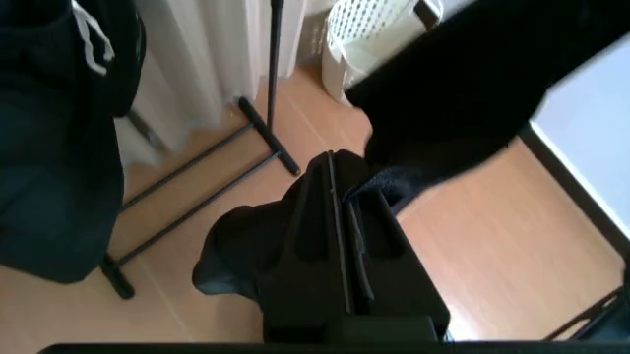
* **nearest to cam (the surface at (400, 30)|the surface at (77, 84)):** the surface at (77, 84)
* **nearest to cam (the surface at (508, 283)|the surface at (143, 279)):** the surface at (143, 279)
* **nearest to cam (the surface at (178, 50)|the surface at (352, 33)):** the surface at (178, 50)
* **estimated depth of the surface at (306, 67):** 1.49 meters
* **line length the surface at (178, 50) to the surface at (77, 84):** 0.43 meters
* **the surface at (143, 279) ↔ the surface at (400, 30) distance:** 1.42 meters
